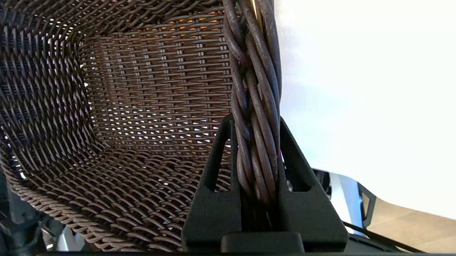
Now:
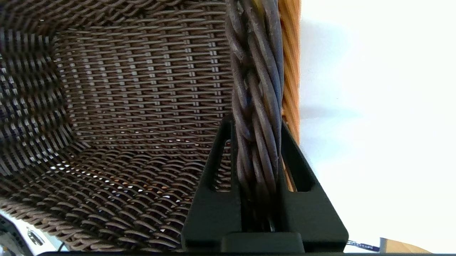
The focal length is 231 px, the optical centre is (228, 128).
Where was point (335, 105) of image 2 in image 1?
[305, 82]
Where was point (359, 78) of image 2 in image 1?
[323, 61]
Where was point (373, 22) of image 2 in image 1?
[334, 20]
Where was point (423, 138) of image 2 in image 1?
[365, 110]
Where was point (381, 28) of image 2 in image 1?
[339, 25]
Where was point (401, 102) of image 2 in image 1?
[351, 81]
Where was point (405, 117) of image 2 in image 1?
[353, 93]
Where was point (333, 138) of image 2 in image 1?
[302, 110]
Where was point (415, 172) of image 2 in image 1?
[359, 138]
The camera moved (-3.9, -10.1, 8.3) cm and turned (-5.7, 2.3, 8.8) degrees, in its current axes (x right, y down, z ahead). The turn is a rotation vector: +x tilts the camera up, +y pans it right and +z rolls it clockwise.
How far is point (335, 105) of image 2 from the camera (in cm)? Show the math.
Same point in image 1: (305, 82)
Lens distortion: small
With the camera's turn undone = (305, 82) rotated by (5.7, -2.3, -8.8) degrees = (287, 47)
Disparity in y = 47 - 105 = -58 px
Pixels from centre = 47 - 128 = -81 px
Depth = (focal length * move down - pixels from centre * move ahead) / disparity = (231 * (-10.1) - (-81) * 8.3) / (-58) = (-2333.1 - (-672.3)) / (-58) = -1660.8 / (-58) = 28.6 cm
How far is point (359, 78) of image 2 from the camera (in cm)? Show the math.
Same point in image 1: (323, 61)
Lens distortion: small
With the camera's turn undone = (323, 61) rotated by (5.7, -2.3, -8.8) degrees = (302, 23)
Disparity in x = 302 - 359 = -57 px
Pixels from centre = 302 - 228 = 74 px
Depth = (focal length * move right - pixels from centre * move ahead) / disparity = (231 * (-3.9) - 74 * 8.3) / (-57) = (-900.9 - 614.2) / (-57) = -1515.1 / (-57) = 26.6 cm
